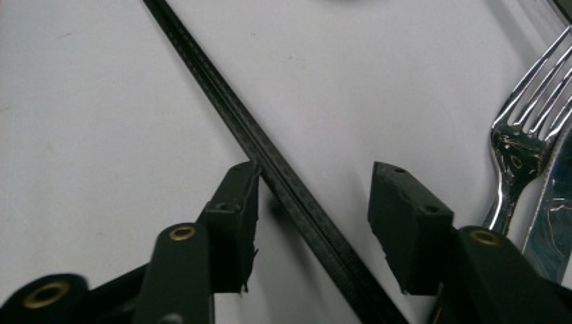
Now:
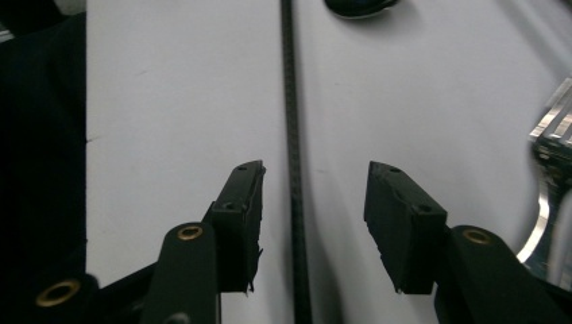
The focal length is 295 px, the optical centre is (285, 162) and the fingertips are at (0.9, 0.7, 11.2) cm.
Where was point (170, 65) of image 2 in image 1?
[101, 27]
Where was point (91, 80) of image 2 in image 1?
[2, 38]
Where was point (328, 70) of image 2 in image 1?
[283, 41]
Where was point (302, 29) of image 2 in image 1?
out of view
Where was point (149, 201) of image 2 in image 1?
[65, 186]
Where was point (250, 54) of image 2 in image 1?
[196, 19]
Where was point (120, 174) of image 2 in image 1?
[32, 153]
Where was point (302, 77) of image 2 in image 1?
[254, 48]
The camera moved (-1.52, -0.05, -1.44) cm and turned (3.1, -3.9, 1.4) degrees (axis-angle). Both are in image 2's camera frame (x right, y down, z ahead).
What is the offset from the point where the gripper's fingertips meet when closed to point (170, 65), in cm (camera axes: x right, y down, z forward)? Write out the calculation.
In image 1: (101, 27)
Lens distortion: small
Without the rotation = (101, 27) rotated by (-3.1, 3.9, -1.4) degrees = (129, 55)
Disparity in x = 129 - 170 = -41 px
Pixels from centre = 129 - 285 = -156 px
Depth = (focal length * move right - pixels from centre * move ahead) / disparity = (295 * (-1.52) - (-156) * (-1.44)) / (-41) = (-448.4 - 224.64) / (-41) = -673.04 / (-41) = 16.4 cm
Right of the camera = (x - centre x) * depth / focal length = (170 - 285) * 16.4 / 295 = -6.4 cm
Down from the camera = (y - centre y) * depth / focal length = (65 - 162) * 16.4 / 295 = -5.4 cm
Offset = (right, down, depth) - fingertips = (-6.4, -5.4, 16.4) - (0.9, 0.7, 11.2) = (-7.3, -6.1, 5.2) cm
Between the fingers? no
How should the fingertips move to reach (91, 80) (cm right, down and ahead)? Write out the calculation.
In image 1: (2, 38)
Lens distortion: small
Without the rotation = (2, 38) rotated by (-3.1, 3.9, -1.4) degrees = (41, 69)
Disparity in x = 41 - 91 = -50 px
Pixels from centre = 41 - 285 = -244 px
Depth = (focal length * move right - pixels from centre * move ahead) / disparity = (295 * (-1.52) - (-244) * (-1.44)) / (-50) = (-448.4 - 351.36) / (-50) = -799.76 / (-50) = 16.0 cm
Right of the camera ≈ -10.7 cm
Down from the camera ≈ -4.5 cm
Offset = (right, down, depth) - fingertips = (-10.7, -4.5, 16.0) - (0.9, 0.7, 11.2) = (-11.6, -5.2, 4.8) cm
Between the fingers? no
